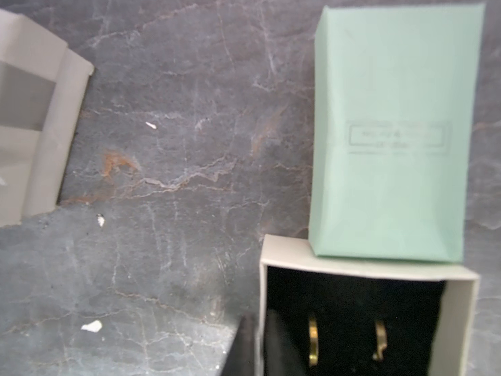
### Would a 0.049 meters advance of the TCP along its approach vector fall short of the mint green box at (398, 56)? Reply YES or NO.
NO

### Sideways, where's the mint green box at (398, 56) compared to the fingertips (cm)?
4.5 centimeters to the right

